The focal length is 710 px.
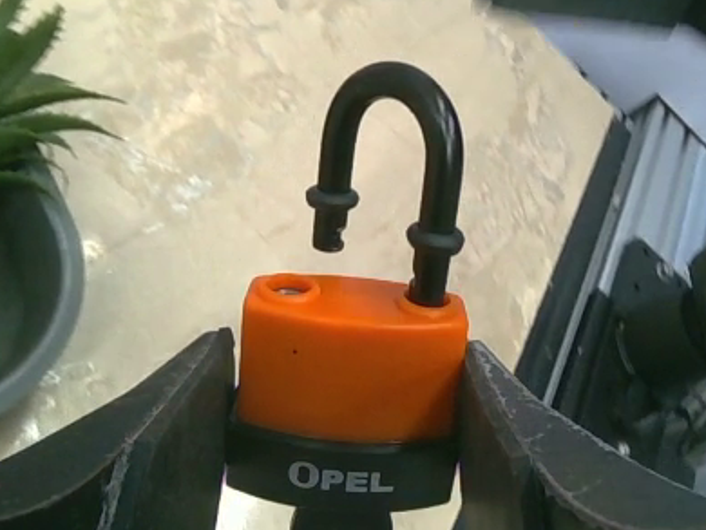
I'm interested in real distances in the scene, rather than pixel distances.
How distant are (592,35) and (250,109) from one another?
384 mm

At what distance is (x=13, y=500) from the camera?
0.229 feet

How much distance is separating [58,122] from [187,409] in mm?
193

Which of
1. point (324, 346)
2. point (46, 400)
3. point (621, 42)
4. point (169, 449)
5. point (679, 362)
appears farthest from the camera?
point (621, 42)

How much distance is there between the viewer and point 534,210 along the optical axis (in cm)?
52.6

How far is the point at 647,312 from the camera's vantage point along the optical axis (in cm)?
48.4

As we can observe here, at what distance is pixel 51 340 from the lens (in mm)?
259

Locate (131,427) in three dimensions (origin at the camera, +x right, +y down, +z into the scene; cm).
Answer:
(-2.9, 2.2, 9.5)

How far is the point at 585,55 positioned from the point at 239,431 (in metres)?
0.623

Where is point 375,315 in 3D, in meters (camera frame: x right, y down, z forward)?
(0.004, 0.009, 0.127)

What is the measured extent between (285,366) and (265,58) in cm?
35.0

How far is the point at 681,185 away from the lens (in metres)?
0.635

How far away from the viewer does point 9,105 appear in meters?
0.255

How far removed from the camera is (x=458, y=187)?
0.414 ft

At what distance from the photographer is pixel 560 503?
0.215 feet

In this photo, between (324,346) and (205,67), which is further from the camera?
(205,67)

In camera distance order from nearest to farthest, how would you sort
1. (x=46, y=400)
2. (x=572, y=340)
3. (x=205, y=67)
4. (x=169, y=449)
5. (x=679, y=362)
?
1. (x=169, y=449)
2. (x=46, y=400)
3. (x=205, y=67)
4. (x=679, y=362)
5. (x=572, y=340)

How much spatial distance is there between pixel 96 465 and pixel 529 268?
0.444 metres

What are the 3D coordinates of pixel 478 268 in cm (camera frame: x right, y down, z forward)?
(8.5, 0.2, 47.3)

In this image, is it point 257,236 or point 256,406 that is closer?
point 256,406

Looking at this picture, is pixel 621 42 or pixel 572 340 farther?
pixel 621 42

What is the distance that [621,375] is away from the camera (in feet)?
1.607

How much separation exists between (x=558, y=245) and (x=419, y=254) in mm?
422
